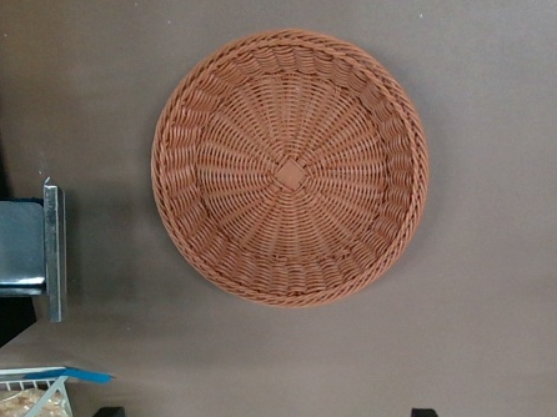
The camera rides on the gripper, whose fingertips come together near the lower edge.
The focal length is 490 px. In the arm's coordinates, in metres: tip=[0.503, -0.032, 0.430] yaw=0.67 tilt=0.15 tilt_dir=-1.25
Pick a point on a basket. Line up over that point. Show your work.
Basket: pixel (289, 149)
Spot straight below the gripper: (314, 196)
Error right in the picture: about -0.028 m
Error up in the picture: about 0.054 m
Picture right, in the arm's axes = (cos(yaw), sin(yaw)) = (cos(0.67), sin(0.67)) = (0.784, 0.621)
Picture up, in the arm's axes = (-sin(yaw), cos(yaw)) = (-0.621, 0.784)
Move = error right * picture right + error up * picture up = -0.028 * (0.784, 0.621) + 0.054 * (-0.621, 0.784) = (-0.055, 0.025) m
New position = tip + move = (0.503, -0.032) + (-0.055, 0.025) = (0.448, -0.007) m
Distance to move = sqrt((-0.055)^2 + 0.025^2) = 0.060 m
Lined up before moving (within 0.02 m)? 0.060 >= 0.02, so no
